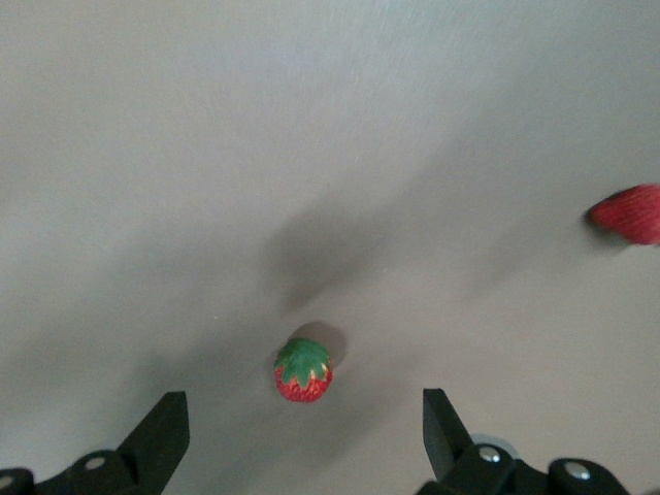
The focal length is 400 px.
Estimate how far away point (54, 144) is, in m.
0.191
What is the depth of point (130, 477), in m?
0.095
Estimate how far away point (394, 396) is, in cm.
23.5
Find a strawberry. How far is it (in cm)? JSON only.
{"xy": [301, 369], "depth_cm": 20.6}
